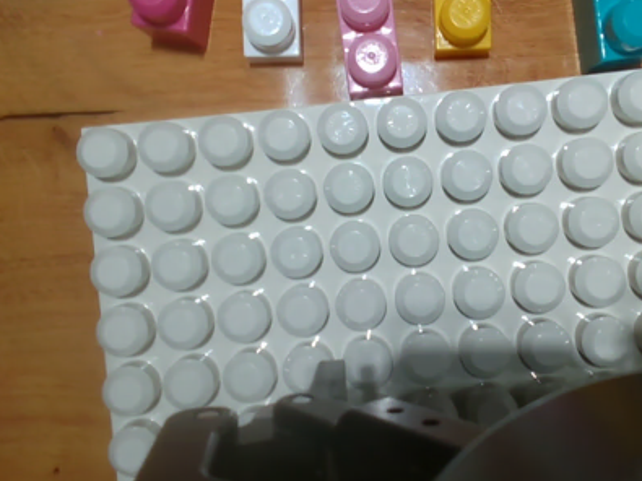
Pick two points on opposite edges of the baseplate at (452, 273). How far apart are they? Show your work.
Physical span ≈ 15.8 cm
Opposite edges: (433, 94), (464, 385)
Span in the image = √((464 − 433)² + (385 − 94)²) = 293 px
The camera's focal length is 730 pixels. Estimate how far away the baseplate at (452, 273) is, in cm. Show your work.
Distance = focal length × physical span ÷ span in the image = 730 × 15.8 ÷ 293 = 39.4 cm
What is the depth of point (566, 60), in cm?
42.3
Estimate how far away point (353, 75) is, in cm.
39.4
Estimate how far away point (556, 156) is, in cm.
40.0
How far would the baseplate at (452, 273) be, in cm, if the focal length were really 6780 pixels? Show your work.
Distance = focal length × physical span ÷ span in the image = 6780 × 15.8 ÷ 293 = 365.6 cm
